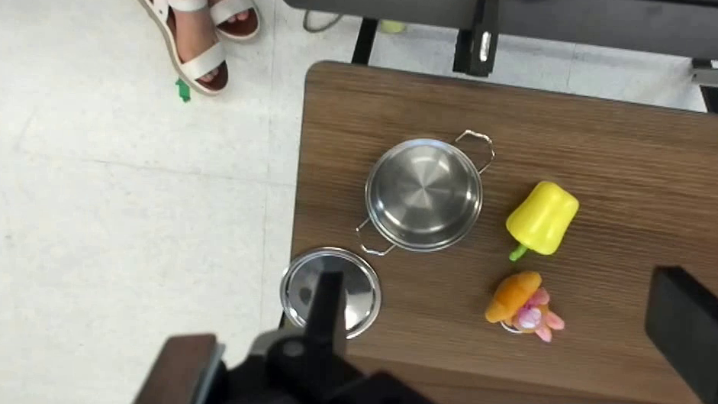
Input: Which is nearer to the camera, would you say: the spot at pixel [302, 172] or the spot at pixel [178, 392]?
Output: the spot at pixel [178, 392]
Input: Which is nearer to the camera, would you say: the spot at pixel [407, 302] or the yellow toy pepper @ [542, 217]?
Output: the yellow toy pepper @ [542, 217]
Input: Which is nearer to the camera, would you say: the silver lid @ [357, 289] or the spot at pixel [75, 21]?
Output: the silver lid @ [357, 289]
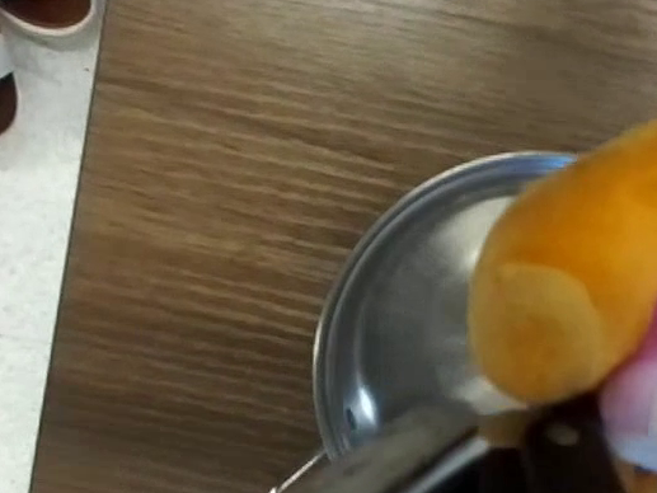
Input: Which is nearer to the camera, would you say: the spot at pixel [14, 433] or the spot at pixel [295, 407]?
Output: the spot at pixel [295, 407]
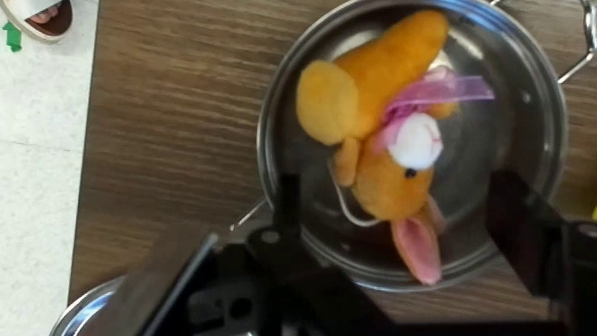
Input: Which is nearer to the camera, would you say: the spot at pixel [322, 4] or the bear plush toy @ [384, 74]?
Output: the bear plush toy @ [384, 74]
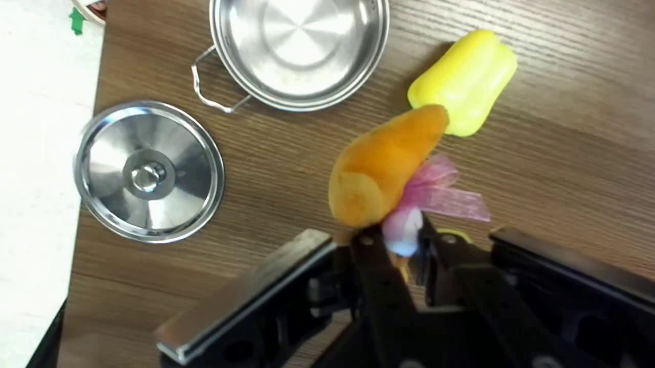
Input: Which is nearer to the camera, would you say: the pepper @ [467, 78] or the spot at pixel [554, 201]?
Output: the pepper @ [467, 78]
